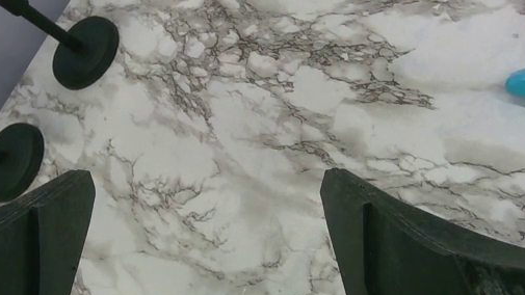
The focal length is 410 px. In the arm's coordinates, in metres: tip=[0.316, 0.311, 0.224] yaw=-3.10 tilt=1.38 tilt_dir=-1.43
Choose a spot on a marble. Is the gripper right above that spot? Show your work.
Marble: pixel (352, 42)
Going straight down, the gripper lands at: (339, 263)
Offset right in the picture ≈ 0.041 m
Offset up in the picture ≈ 0.192 m
Picture right, in the arm's axes = (cos(yaw), sin(yaw)) = (cos(-3.10), sin(-3.10)) = (-0.999, -0.042)
Picture up, in the arm's axes = (-sin(yaw), cos(yaw)) = (0.042, -0.999)
Move = offset right × picture right + offset up × picture up = 0.041 × (-0.999, -0.042) + 0.192 × (0.042, -0.999) = (-0.033, -0.194) m
Goal = tip + move = (0.316, 0.311) + (-0.033, -0.194) = (0.283, 0.117) m
Distance to move = √((-0.033)² + (-0.194)²) = 0.197 m
Lined up (within 0.02 m)? 0.197 ≥ 0.02, so no
